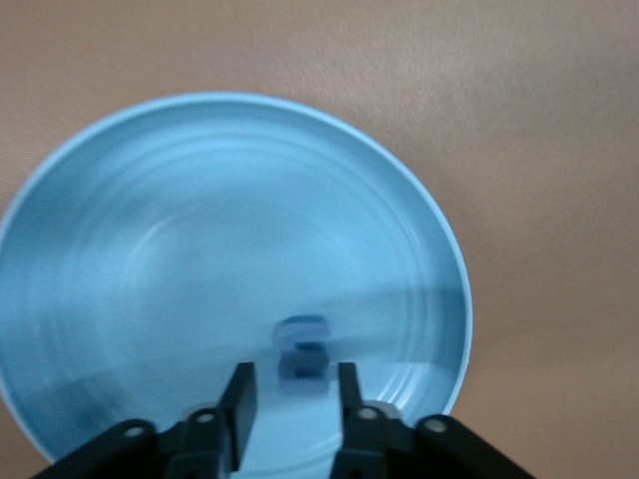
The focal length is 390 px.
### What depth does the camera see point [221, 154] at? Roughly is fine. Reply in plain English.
Point [221, 154] sits 16 cm from the camera.

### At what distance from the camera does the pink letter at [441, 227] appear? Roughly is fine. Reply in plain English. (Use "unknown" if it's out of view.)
unknown

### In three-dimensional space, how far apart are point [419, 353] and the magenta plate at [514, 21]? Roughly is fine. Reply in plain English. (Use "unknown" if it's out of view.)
unknown

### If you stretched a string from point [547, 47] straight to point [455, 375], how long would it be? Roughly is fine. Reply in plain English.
Point [455, 375] lies at a distance from point [547, 47] of about 15 cm.

